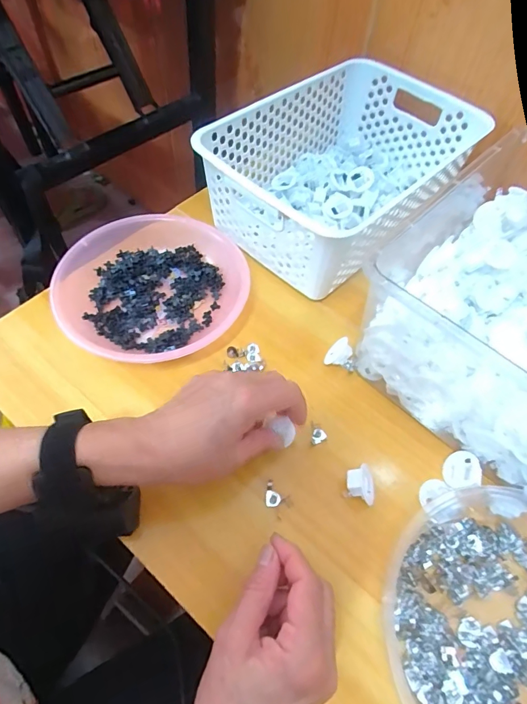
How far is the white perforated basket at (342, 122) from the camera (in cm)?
49.6
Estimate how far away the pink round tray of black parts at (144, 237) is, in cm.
43.7
